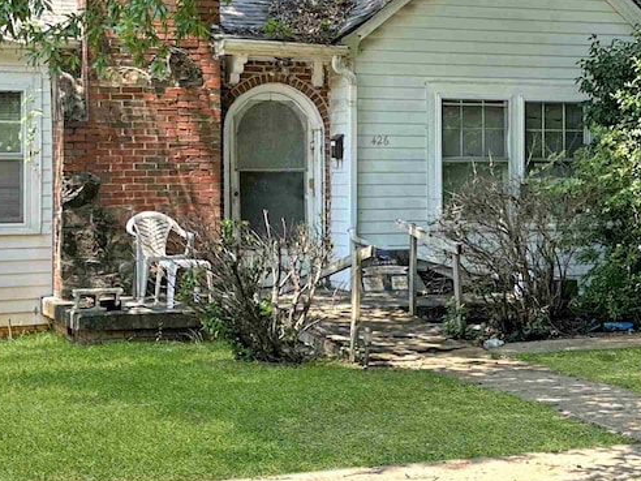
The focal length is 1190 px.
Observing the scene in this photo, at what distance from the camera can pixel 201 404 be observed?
8.83 m

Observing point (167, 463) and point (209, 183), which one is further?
point (209, 183)

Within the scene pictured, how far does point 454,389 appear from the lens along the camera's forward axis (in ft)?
31.4

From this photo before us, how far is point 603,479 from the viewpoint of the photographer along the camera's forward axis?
22.1 ft

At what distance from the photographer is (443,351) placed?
463 inches

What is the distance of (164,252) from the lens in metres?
13.5

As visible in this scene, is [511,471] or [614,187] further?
[614,187]

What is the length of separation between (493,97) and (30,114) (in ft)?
19.6

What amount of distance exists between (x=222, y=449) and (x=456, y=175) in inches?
341

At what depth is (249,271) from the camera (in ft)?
34.2

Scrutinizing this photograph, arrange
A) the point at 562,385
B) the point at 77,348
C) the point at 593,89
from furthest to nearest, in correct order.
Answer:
the point at 593,89 > the point at 77,348 > the point at 562,385

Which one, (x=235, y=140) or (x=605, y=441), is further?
(x=235, y=140)

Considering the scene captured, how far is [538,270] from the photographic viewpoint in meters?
12.8

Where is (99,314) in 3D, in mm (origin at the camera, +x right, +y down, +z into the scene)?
(-2240, 744, 12380)

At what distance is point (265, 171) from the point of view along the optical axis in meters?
15.4

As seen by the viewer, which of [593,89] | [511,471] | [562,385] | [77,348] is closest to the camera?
[511,471]

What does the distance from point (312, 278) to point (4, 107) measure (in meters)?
5.56

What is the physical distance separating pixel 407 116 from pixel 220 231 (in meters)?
4.37

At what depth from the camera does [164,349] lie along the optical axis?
11.7 metres

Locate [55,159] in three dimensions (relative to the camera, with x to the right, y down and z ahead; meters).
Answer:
(-3.07, -0.95, 13.99)

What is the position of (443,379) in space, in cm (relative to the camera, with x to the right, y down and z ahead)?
(103, 116, 1000)

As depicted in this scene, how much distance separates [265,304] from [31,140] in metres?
4.71

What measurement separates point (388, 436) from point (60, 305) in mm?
6522
